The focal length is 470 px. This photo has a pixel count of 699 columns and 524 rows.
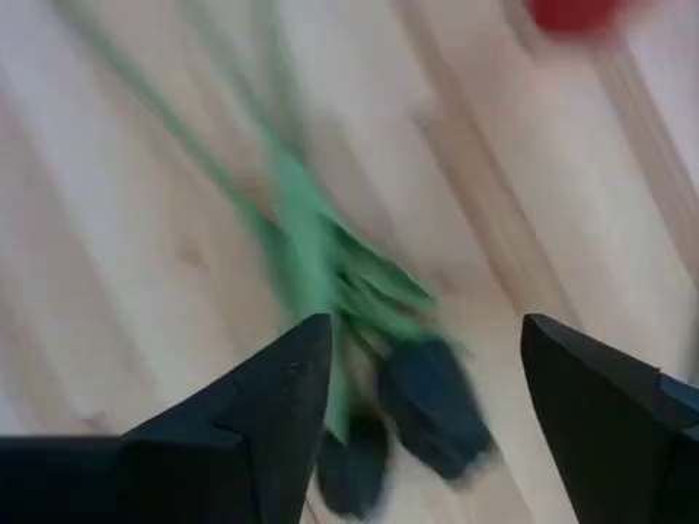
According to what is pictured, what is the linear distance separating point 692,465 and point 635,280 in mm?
176

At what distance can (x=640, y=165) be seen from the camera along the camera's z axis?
202 mm

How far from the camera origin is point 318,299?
20.5cm

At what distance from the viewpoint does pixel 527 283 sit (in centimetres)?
21.1

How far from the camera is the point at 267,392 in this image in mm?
69

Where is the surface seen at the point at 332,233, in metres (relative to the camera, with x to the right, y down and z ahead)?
(-0.007, -0.013, 0.213)

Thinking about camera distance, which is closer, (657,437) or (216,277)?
(657,437)

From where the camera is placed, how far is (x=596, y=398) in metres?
0.07

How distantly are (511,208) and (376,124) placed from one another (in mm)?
73

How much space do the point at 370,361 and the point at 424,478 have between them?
0.209 feet

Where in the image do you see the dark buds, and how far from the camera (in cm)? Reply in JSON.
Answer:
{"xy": [418, 415], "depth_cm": 19.1}

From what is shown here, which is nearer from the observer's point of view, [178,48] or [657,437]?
[657,437]

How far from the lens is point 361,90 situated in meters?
0.21

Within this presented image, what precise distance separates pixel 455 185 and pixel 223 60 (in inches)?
4.76

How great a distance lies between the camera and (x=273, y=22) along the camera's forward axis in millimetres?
218

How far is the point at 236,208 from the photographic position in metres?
0.23

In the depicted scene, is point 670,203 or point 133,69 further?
point 133,69

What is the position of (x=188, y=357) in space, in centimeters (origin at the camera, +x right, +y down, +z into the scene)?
(-7.6, 4.5, 23.3)
